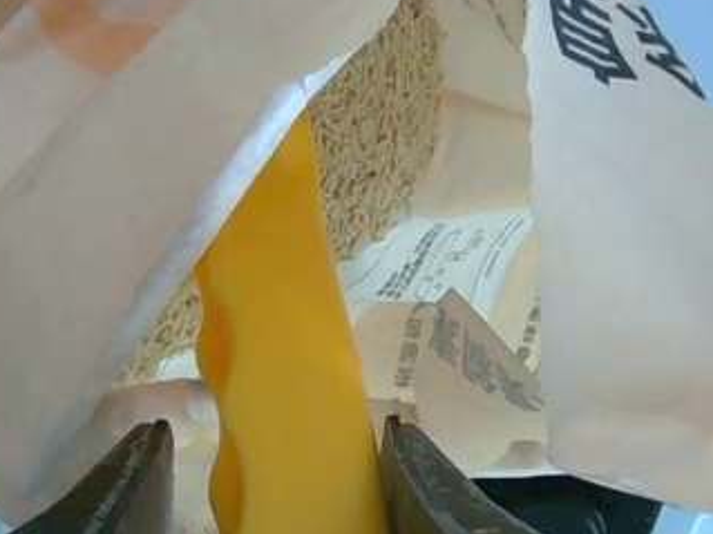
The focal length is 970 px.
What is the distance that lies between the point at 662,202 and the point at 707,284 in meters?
0.013

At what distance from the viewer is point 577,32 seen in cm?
14.1

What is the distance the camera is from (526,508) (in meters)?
0.457

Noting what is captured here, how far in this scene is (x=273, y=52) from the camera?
0.121 metres

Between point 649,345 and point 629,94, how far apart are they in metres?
0.036

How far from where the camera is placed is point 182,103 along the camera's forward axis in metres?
0.123

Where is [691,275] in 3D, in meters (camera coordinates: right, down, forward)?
(0.045, 0.001, 0.133)

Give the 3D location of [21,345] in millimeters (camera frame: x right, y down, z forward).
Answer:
(-46, 11, 129)

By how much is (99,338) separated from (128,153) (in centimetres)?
2.4

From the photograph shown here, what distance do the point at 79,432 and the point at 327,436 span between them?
0.038m

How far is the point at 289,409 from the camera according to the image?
116 mm

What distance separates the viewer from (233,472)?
112 mm

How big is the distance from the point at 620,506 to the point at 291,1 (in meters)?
0.375

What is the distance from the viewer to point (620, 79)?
140 mm

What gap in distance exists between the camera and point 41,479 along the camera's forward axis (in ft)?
0.423

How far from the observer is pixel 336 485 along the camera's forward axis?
112 mm

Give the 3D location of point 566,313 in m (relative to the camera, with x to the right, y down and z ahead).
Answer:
(0.027, 0.006, 0.129)
